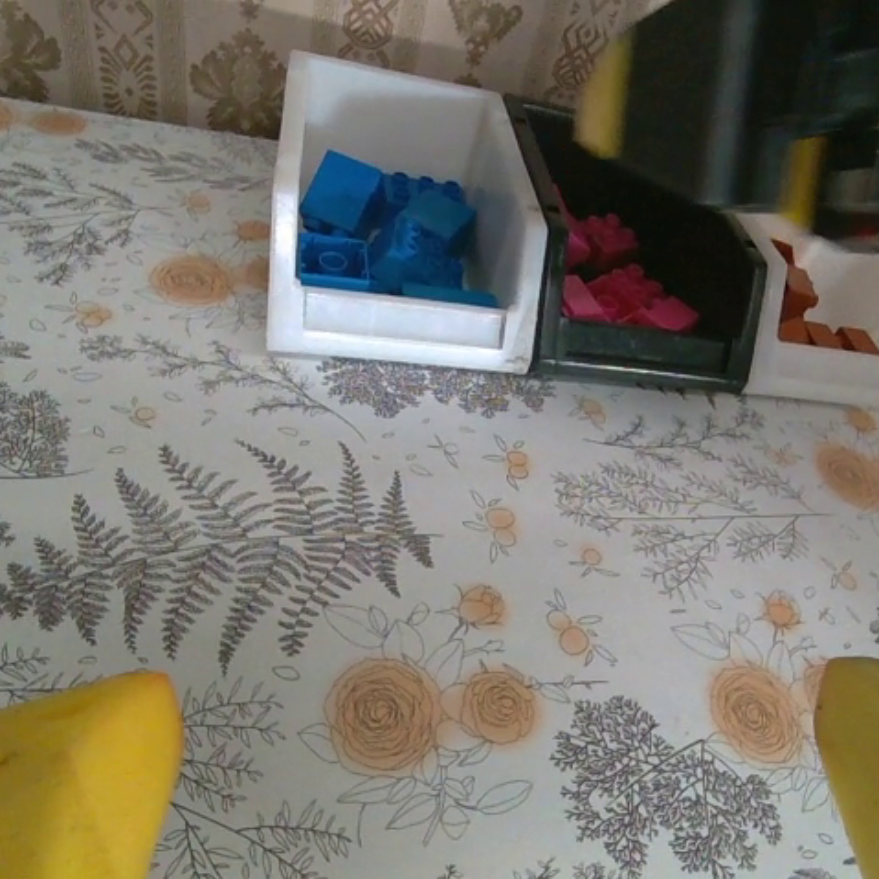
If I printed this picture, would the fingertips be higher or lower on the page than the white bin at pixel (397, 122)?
lower
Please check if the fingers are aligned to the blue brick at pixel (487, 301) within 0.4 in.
no
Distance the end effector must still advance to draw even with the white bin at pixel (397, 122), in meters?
0.380 m
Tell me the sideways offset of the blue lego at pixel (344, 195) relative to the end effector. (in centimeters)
left by 7.7 cm
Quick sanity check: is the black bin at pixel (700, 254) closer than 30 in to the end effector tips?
yes
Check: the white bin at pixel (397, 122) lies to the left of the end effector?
yes
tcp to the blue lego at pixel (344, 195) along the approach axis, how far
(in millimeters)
326 mm
